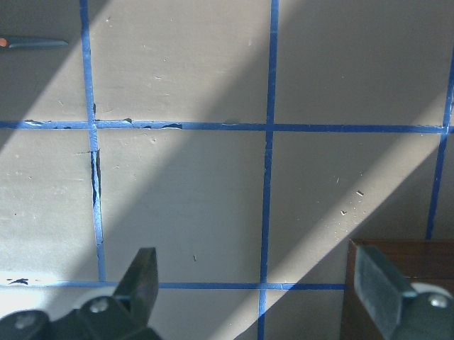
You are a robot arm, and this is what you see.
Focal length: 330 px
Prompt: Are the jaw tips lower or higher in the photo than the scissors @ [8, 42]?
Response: Lower

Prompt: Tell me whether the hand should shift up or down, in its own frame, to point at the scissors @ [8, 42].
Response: Up

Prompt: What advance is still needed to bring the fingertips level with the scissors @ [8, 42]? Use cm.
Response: Approx. 28.8 cm

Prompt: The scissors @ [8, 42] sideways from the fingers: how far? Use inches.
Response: 11.9 in to the left

